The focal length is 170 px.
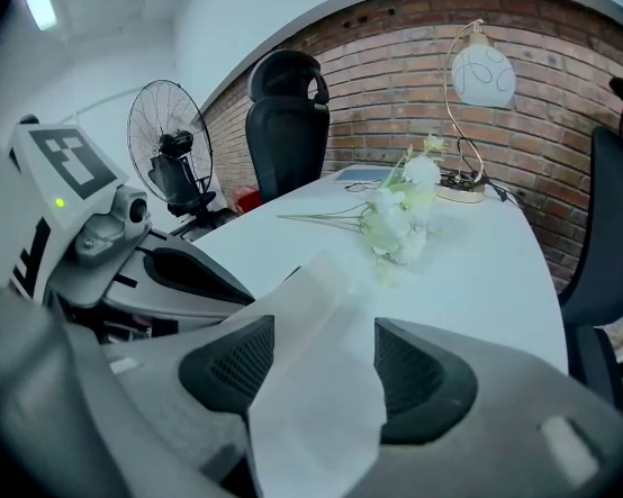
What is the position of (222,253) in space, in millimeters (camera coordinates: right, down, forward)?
(-164, 10, 300)

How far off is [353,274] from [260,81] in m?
0.529

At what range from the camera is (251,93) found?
34.1 centimetres

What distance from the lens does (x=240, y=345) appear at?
0.069 metres

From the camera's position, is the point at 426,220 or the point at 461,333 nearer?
the point at 461,333

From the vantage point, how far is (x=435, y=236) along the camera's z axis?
23.1 cm

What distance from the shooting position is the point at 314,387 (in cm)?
12.0

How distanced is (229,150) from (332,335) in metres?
1.952

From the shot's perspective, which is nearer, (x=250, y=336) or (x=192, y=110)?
(x=250, y=336)

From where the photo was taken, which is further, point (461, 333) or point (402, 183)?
point (402, 183)

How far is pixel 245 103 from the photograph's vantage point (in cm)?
99.9

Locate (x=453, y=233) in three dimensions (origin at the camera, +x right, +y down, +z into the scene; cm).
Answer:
(23.3, -2.2, 22.7)

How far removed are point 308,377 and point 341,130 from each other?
86.6 cm

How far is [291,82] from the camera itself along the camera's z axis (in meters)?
0.389

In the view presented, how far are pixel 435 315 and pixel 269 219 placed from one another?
1.126ft

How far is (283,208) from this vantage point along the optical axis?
0.410 m

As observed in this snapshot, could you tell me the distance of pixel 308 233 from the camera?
302 millimetres

